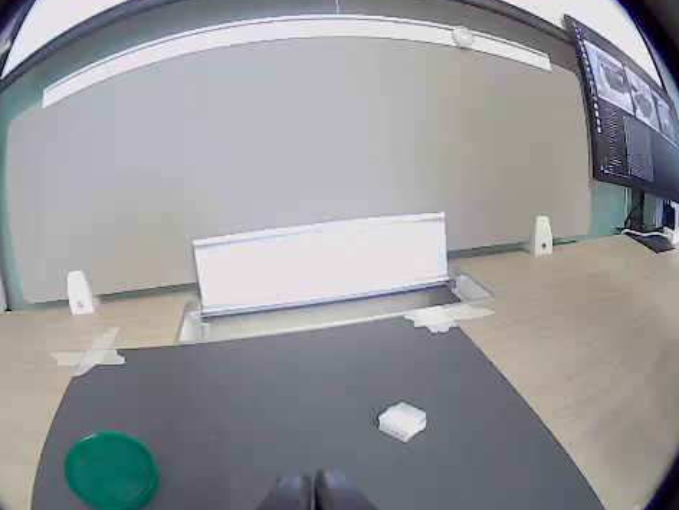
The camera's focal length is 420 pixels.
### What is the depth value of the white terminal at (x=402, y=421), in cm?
~24.5 cm.

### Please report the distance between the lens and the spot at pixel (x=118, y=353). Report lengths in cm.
~34.9 cm.

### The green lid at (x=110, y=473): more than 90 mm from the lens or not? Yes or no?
Yes.

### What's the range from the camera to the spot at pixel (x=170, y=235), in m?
~0.464 m.

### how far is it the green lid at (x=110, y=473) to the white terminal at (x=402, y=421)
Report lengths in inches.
~8.3 in.

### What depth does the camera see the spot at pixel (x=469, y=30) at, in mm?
~442 mm.

